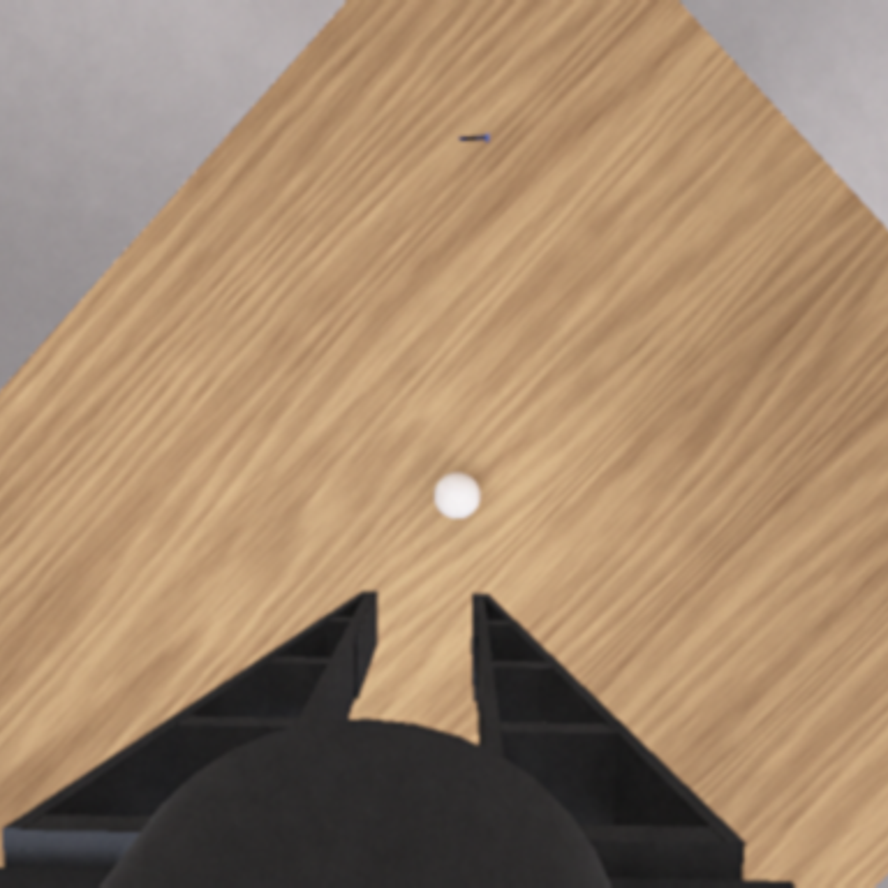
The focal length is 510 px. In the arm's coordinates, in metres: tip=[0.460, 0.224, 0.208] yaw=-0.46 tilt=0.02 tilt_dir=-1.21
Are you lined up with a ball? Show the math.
Ball: at (456, 496)
Where the gripper would land: (443, 474)
Offset right in the picture: about 0.012 m
Offset up in the picture: about -0.012 m
Picture right, in the arm's axes = (cos(yaw), sin(yaw)) = (cos(-0.46), sin(-0.46)) = (0.896, -0.444)
Picture up, in the arm's axes = (-sin(yaw), cos(yaw)) = (0.444, 0.896)
Move = offset right * picture right + offset up * picture up = 0.012 * (0.896, -0.444) + (-0.012) * (0.444, 0.896) = (0.005, -0.016) m
New position = tip + move = (0.460, 0.224) + (0.005, -0.016) = (0.465, 0.208) m
Length of the move = sqrt(0.005^2 + (-0.016)^2) = 0.017 m
Lined up (within 0.02 m)? 0.017 < 0.02, so yes
